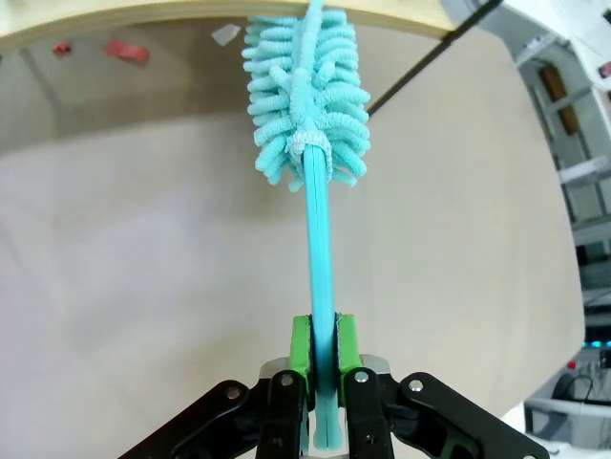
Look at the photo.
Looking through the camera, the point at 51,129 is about 0.24 m away.
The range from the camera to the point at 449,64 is 0.44 m.
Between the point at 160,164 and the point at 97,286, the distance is 0.12 m.
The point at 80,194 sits 0.25 m from the camera.
